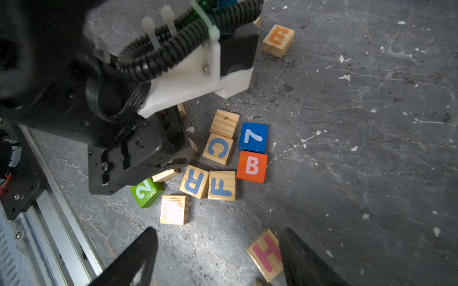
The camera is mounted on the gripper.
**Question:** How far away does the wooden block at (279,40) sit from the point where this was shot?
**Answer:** about 20.7 centimeters

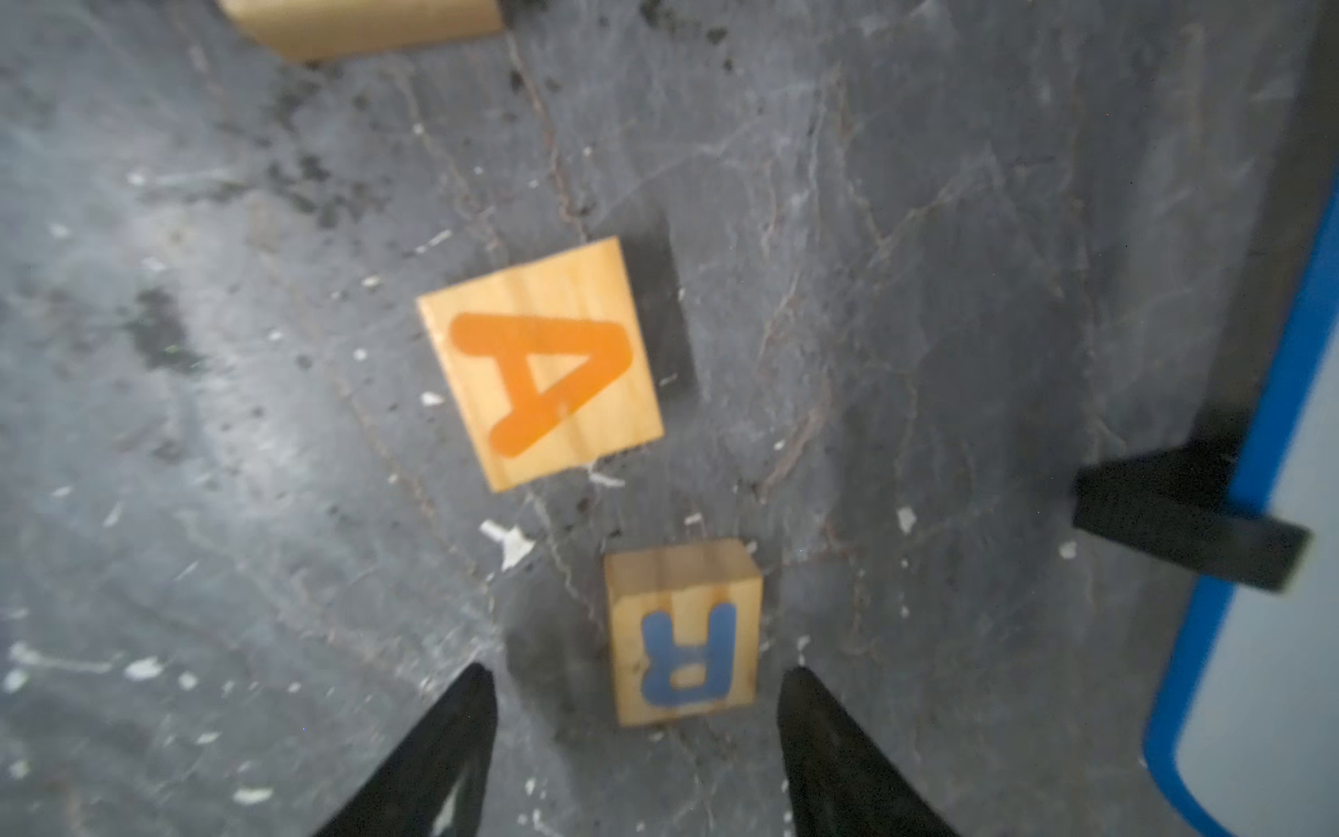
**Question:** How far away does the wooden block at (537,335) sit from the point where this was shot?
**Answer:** about 6.8 centimeters

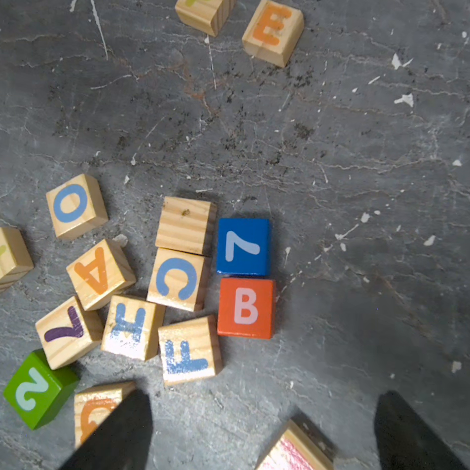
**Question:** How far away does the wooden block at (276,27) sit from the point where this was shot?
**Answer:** about 20.8 centimeters

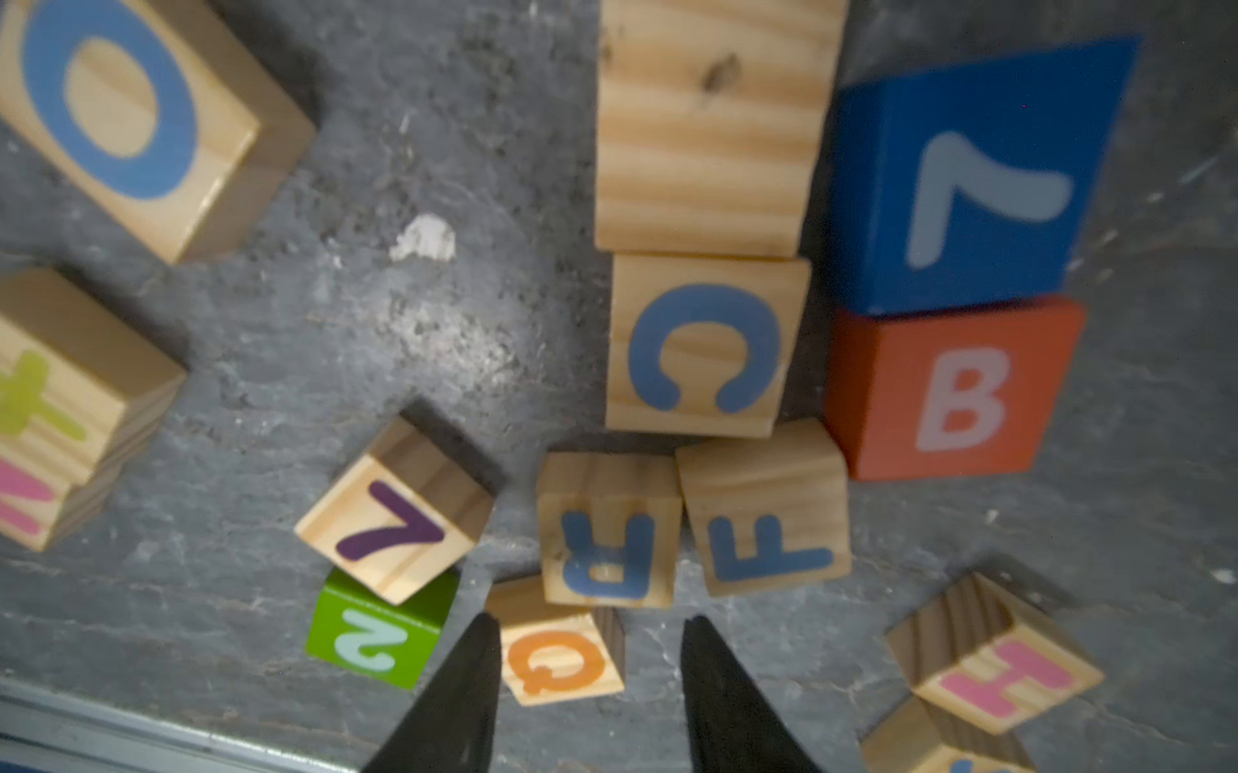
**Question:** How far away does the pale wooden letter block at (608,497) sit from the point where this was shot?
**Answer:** about 8.5 centimeters

